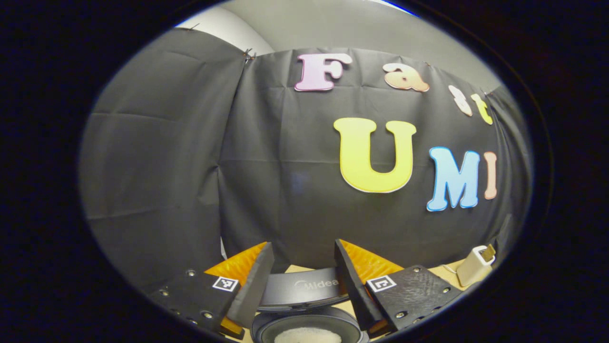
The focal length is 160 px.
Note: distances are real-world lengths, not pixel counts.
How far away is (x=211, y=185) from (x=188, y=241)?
0.35 m

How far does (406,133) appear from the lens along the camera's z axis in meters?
0.52

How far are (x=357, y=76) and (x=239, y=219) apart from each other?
1.04 metres

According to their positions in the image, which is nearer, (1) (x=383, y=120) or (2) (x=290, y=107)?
(1) (x=383, y=120)

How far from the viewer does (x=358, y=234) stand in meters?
0.56

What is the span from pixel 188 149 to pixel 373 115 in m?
0.85

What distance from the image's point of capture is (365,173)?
556mm

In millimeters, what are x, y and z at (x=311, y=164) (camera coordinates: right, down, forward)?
(31, -41, 621)

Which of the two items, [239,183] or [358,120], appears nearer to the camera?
[358,120]

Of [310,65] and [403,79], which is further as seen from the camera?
[310,65]

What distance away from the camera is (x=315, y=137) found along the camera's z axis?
629 millimetres

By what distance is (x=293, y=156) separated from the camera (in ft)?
2.11

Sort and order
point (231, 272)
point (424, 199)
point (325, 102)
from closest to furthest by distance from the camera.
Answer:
1. point (231, 272)
2. point (424, 199)
3. point (325, 102)

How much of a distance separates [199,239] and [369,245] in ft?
2.63

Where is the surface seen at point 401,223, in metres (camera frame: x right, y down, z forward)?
(0.409, 0.241, 0.515)

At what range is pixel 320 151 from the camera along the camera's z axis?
61.6 centimetres

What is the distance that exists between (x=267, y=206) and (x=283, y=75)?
808 millimetres

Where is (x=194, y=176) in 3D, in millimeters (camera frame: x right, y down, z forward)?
(-509, 19, 573)

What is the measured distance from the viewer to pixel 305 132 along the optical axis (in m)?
0.64

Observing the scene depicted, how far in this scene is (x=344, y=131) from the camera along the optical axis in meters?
0.59

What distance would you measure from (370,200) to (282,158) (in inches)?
16.48

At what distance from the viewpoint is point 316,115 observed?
63.9cm

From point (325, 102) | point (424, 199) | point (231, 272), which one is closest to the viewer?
point (231, 272)
